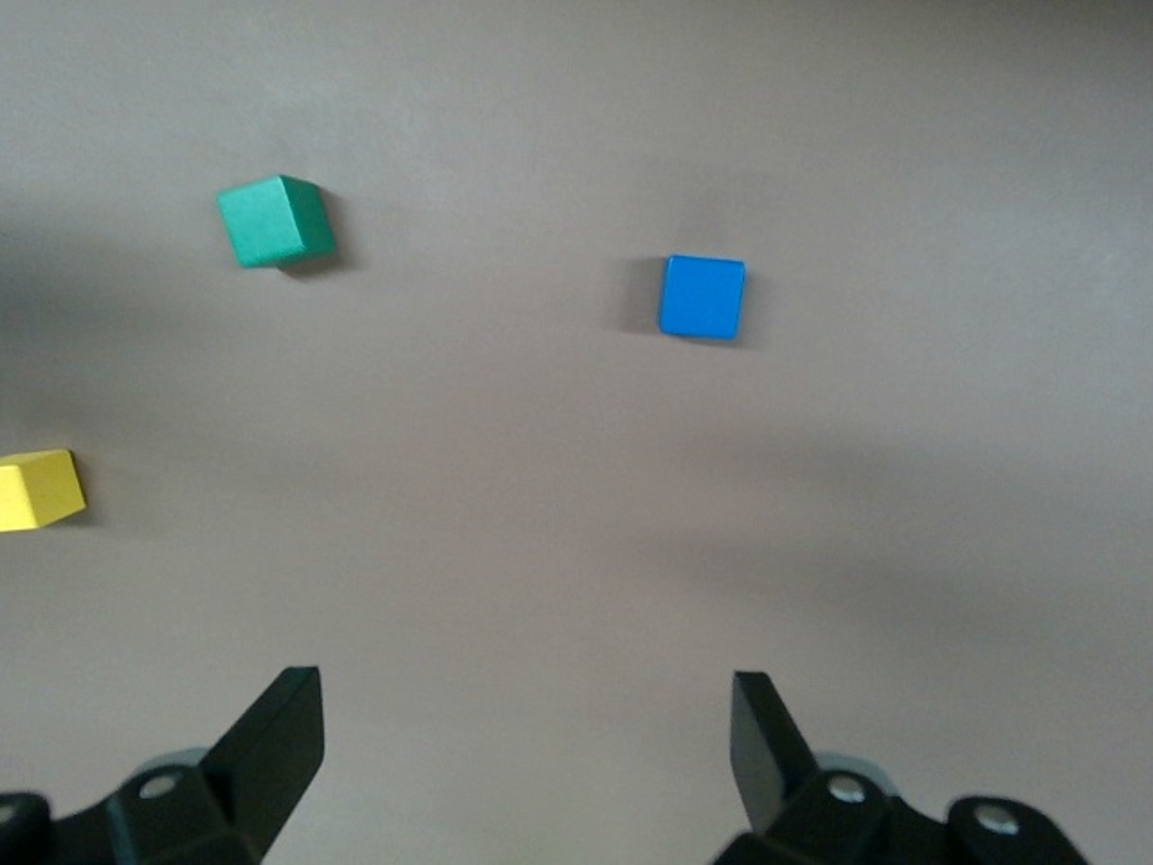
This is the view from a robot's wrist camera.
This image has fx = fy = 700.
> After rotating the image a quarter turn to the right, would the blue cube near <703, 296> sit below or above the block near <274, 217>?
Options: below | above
below
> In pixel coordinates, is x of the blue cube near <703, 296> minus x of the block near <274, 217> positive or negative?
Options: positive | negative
positive
